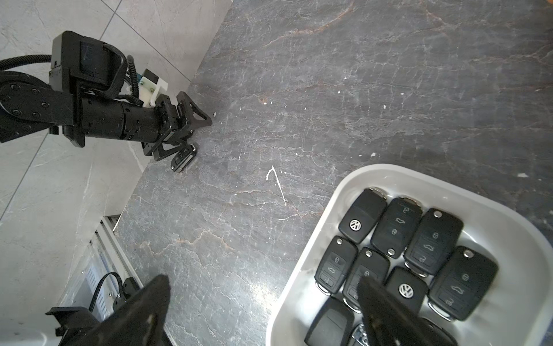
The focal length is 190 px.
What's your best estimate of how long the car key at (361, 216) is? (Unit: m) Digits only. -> 0.070
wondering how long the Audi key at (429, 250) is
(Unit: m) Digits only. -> 0.068
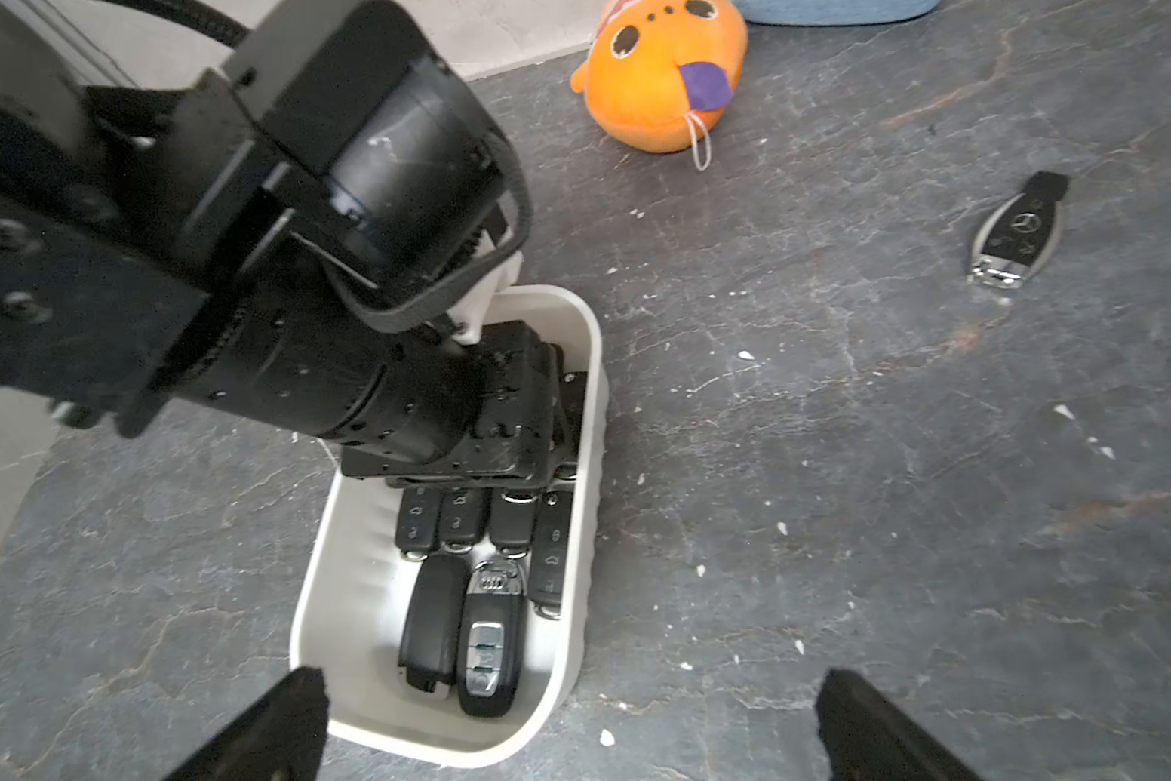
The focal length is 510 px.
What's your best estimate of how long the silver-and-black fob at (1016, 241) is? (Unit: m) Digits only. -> 0.075
